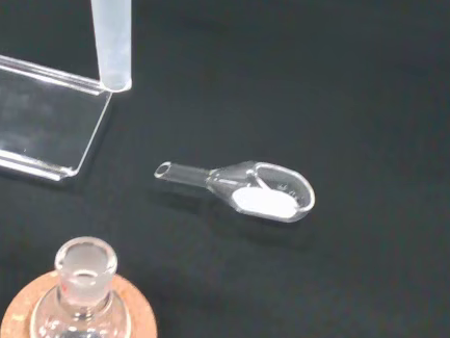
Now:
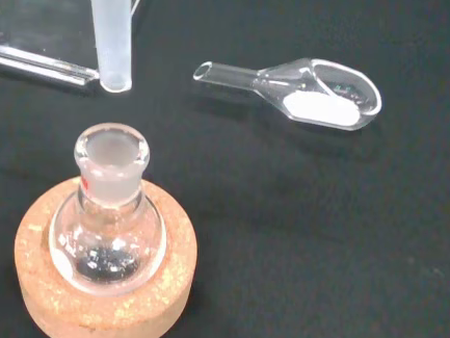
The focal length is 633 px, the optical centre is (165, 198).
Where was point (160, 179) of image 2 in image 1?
[125, 269]
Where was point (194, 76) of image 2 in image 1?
[156, 174]
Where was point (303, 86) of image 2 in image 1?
[249, 185]
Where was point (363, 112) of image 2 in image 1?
[299, 208]
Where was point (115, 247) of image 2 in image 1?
[88, 335]
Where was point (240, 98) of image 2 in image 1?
[194, 192]
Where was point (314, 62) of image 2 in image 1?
[257, 165]
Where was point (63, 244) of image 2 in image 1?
[43, 335]
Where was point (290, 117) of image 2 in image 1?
[237, 210]
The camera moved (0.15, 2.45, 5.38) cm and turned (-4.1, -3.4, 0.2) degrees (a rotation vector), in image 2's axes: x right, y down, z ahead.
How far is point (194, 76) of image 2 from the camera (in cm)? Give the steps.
Match in image 1: (156, 174)
Lens distortion: small
Without the rotation = (156, 174) rotated by (4.1, 3.4, -0.2) degrees = (193, 128)
Shift in y = 128 - 76 = 52 px
Pixels from centre = 128 - 198 = -70 px
Depth = (focal length × move down - pixels from centre × move ahead) / shift = (633 × 2.45 - (-70) × 5.38) / 52 = (1550.85 - (-376.6)) / 52 = 1927.45 / 52 = 37.1 cm
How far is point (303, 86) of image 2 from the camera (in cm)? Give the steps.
Match in image 1: (249, 185)
Lens distortion: small
Without the rotation = (249, 185) rotated by (4.1, 3.4, -0.2) degrees = (288, 139)
Shift in y = 139 - 86 = 53 px
Pixels from centre = 139 - 198 = -59 px
Depth = (focal length × move down - pixels from centre × move ahead) / shift = (633 × 2.45 - (-59) × 5.38) / 53 = (1550.85 - (-317.42)) / 53 = 1868.27 / 53 = 35.3 cm
